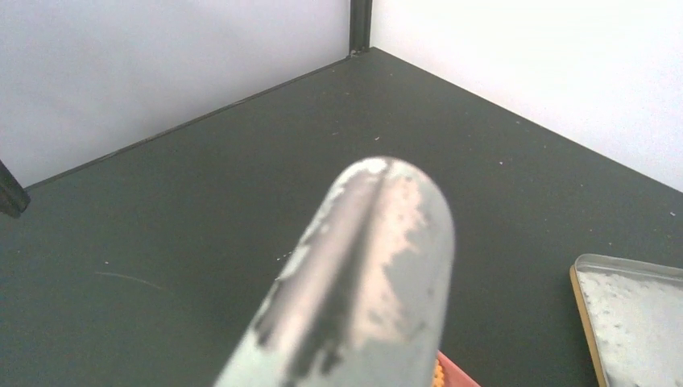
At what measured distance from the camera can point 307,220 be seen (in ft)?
1.174

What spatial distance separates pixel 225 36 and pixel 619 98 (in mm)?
525

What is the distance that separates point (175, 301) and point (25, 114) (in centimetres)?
31.6

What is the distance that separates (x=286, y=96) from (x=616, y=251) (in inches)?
17.49

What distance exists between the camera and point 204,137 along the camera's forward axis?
45.4cm

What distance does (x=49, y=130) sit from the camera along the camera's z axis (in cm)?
43.1

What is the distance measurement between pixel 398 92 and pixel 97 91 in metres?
0.413

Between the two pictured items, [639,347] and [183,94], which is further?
[183,94]

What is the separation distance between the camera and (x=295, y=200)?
14.85 inches

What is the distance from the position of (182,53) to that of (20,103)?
7.71 inches

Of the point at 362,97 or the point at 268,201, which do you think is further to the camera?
the point at 362,97

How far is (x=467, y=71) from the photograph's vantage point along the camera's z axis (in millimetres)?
543

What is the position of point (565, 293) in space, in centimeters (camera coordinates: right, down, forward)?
(19.7, 8.6, 30.0)

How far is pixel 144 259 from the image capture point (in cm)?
32.5

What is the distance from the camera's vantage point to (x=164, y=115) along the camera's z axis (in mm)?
518

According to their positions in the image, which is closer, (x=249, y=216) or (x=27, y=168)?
(x=249, y=216)

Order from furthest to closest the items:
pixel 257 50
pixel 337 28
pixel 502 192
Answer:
pixel 337 28 → pixel 257 50 → pixel 502 192

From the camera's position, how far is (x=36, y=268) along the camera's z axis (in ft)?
1.043

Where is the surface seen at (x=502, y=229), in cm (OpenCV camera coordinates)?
(16.6, 3.5, 34.9)

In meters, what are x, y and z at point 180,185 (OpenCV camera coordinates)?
(-0.178, -0.011, 0.394)

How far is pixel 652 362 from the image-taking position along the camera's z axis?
0.255 m

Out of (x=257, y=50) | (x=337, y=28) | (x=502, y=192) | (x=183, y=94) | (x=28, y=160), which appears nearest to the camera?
(x=502, y=192)

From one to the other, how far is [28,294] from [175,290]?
0.127m
